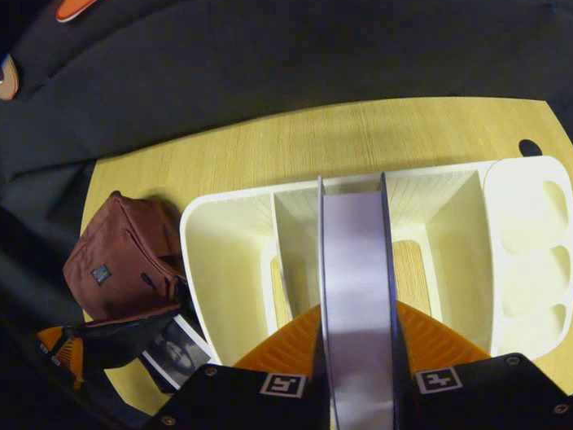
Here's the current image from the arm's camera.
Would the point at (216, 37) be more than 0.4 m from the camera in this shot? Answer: no
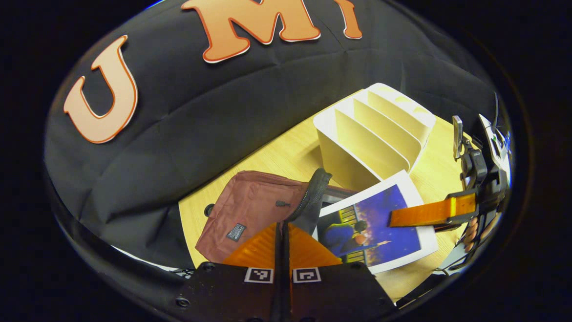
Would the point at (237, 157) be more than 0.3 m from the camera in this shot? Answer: yes
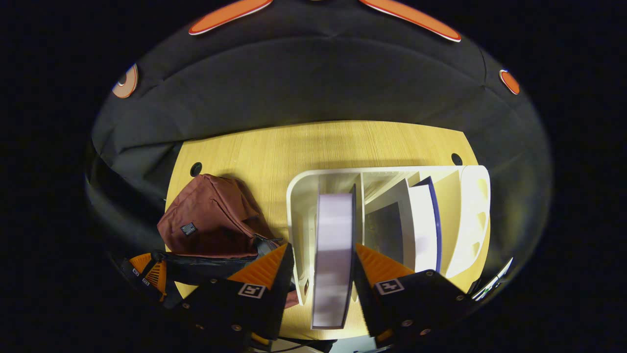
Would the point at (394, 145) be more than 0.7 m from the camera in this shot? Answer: no
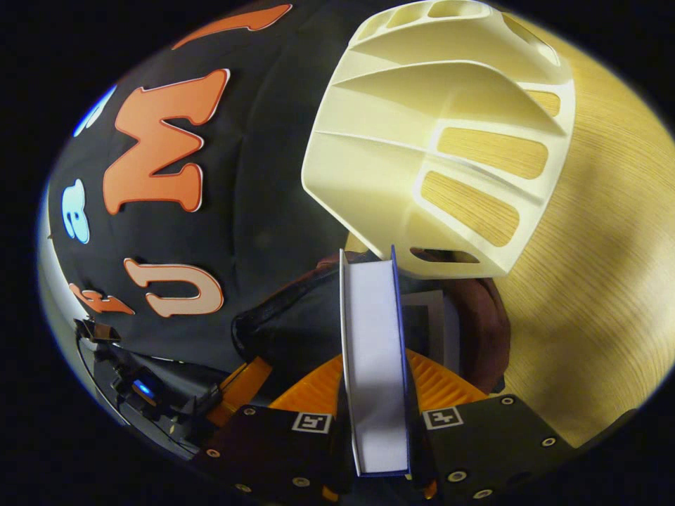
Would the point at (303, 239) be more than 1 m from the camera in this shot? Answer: no
